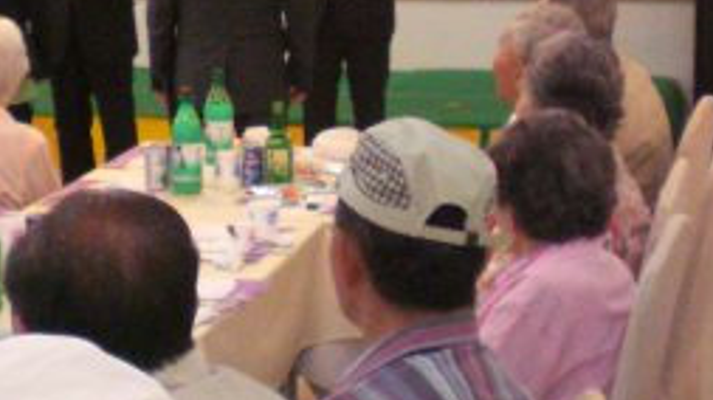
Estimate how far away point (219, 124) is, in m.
5.276
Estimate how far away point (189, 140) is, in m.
4.833
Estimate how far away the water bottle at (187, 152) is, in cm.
487.1
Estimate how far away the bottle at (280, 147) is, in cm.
500.2
